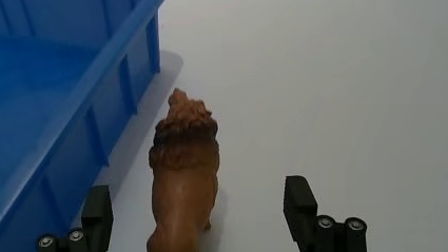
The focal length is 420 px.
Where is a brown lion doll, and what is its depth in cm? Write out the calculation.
Location: (183, 176)
Opposite edges: (152, 185), (217, 187)
Apparent size = √((217 - 152)² + (187 - 185)²) = 65 px
True size ≈ 3.1 cm
Distance = focal length × true size / apparent size = 420 × 3.1 / 65 = 20.0 cm
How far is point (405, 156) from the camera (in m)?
0.26
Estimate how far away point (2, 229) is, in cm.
15.6
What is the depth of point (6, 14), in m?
0.35
